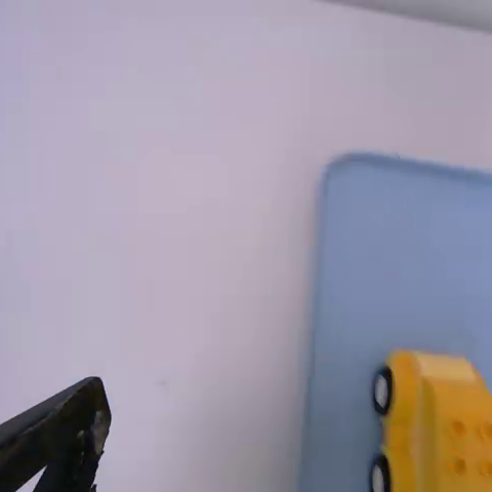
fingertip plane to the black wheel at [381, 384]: 111 millimeters.
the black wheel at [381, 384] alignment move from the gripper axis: Right: 46 millimeters, then down: 104 millimeters.
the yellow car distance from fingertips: 125 millimeters.
